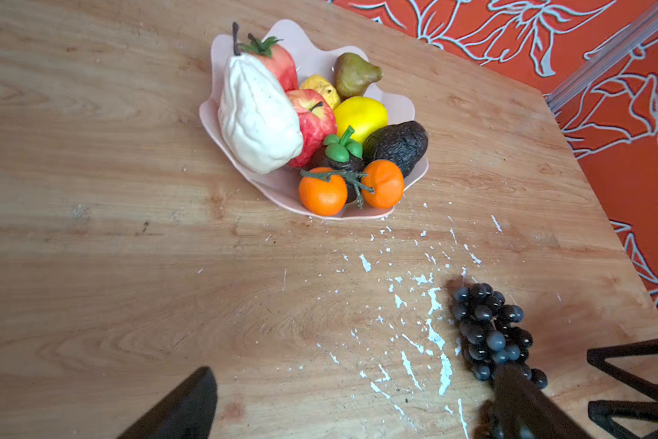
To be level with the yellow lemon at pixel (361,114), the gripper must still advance 0.274 meters.
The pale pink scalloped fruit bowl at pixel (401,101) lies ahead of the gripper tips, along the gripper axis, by 0.339 meters.
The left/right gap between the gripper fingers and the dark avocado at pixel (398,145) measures 0.048 meters right.
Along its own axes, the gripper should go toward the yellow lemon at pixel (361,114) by 0.011 meters right and 0.042 meters up.
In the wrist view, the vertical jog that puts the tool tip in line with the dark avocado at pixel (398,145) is 0.020 meters up.
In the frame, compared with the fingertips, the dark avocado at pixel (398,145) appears higher.
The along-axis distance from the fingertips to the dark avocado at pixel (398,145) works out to 0.228 meters.
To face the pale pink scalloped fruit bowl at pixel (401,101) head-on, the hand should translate 0.066 meters right and 0.048 meters up.
